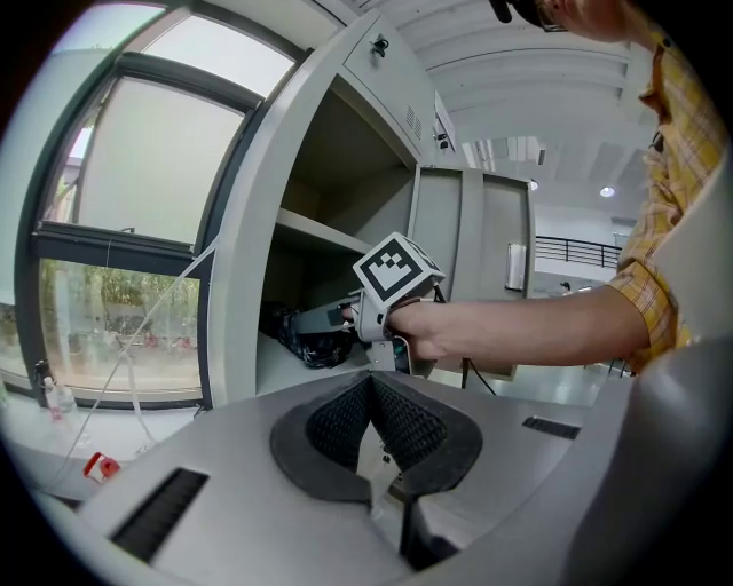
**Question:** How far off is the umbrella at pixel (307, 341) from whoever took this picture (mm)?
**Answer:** 243 mm

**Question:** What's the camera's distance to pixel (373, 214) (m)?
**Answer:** 0.424 m

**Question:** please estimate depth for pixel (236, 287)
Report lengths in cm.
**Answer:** 12.6 cm

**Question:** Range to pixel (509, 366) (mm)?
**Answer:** 262 mm

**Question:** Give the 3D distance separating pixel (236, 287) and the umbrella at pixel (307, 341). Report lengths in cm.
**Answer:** 14.2 cm

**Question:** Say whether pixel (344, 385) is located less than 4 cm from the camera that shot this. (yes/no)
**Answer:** no

